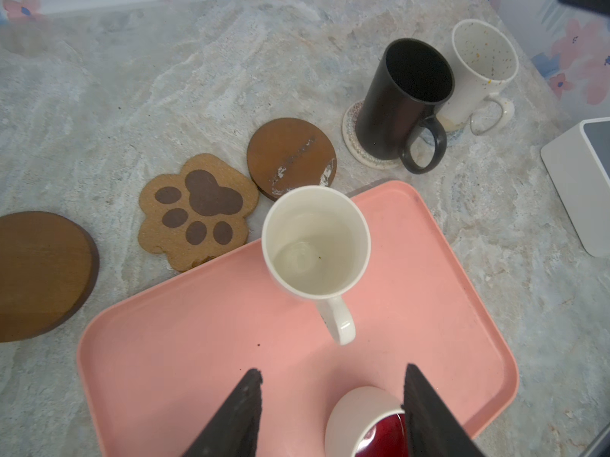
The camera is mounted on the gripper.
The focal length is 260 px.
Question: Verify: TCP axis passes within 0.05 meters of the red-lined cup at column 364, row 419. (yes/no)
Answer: No

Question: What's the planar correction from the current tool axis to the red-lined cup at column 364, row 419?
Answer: Go 0.025 meters right and 0.107 meters down.

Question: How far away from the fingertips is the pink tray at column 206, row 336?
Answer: Close to 0.191 meters.

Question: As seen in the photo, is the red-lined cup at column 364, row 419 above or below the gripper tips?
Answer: In the photo, the red-lined cup at column 364, row 419 is below the gripper tips.

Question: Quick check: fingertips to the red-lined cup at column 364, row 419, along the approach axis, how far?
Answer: Estimated 0.045 meters.

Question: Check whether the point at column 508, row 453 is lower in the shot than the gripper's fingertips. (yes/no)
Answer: Yes.

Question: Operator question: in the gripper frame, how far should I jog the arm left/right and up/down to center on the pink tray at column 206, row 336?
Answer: It's 0.116 meters left and 0.103 meters down.

